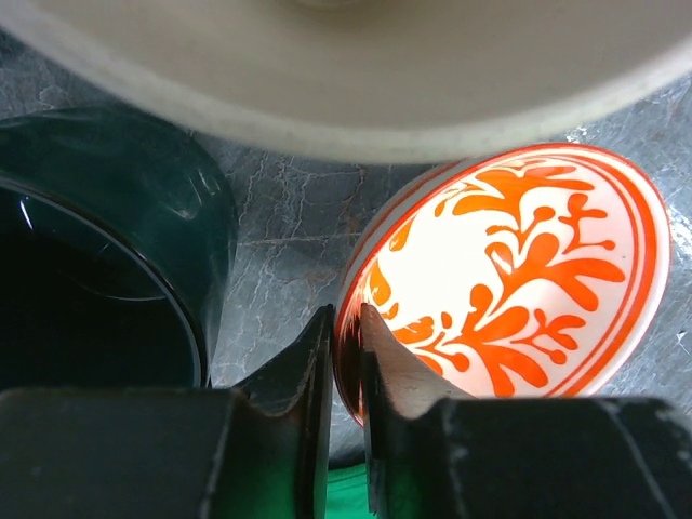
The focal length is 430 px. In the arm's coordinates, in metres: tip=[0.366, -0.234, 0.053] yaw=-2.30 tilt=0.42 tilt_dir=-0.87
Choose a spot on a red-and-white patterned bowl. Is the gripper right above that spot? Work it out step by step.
Red-and-white patterned bowl: at (519, 281)
Going straight down, the gripper lands at: (347, 314)
Gap right in the image ~ 0.071 m
Gap up in the image ~ -0.002 m
Image right, in the arm's axes = (cos(yaw), sin(yaw)) = (cos(-2.30), sin(-2.30)) = (-0.666, -0.746)
Image up, in the arm's axes = (-sin(yaw), cos(yaw)) = (0.746, -0.666)
Move = gap right * image right + gap up * image up = 0.071 * (-0.666, -0.746) + (-0.002) * (0.746, -0.666) = (-0.049, -0.052) m
New position = tip + move = (0.366, -0.234) + (-0.049, -0.052) = (0.317, -0.286) m
Distance to move = sqrt((-0.049)**2 + (-0.052)**2) = 0.071 m
Lined up (within 0.02 m)? 0.071 >= 0.02, so no
